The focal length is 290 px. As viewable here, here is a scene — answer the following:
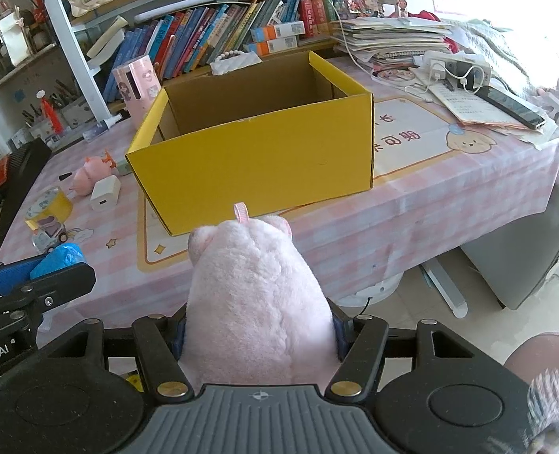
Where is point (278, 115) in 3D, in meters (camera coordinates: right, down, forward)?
(0.000, -0.098, 0.248)

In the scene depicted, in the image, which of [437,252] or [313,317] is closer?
[313,317]

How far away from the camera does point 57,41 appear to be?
48.6 centimetres

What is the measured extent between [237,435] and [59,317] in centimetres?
36.5

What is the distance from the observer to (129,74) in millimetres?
465

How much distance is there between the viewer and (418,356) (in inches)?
2.67

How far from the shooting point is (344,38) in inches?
23.05

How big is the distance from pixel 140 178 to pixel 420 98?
51.5cm

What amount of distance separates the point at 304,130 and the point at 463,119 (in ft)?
1.11

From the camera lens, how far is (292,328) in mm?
91

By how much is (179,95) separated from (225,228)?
38.0 centimetres

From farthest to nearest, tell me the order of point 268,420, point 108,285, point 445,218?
point 445,218
point 108,285
point 268,420

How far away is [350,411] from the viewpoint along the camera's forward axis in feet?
0.16

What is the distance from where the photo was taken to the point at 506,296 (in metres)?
0.84

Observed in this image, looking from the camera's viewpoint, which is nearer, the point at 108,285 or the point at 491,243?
the point at 108,285

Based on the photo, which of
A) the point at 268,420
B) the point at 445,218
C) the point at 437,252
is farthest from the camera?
the point at 437,252

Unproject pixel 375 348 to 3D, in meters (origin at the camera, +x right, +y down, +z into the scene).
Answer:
(0.027, 0.033, 0.073)

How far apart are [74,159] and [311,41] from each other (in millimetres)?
733

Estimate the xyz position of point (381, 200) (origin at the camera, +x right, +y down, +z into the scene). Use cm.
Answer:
(11.6, -3.0, 32.1)

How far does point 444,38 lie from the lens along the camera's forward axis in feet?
1.87

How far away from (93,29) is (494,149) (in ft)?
3.66

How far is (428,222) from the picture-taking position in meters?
0.37

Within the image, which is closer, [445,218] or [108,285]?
[108,285]
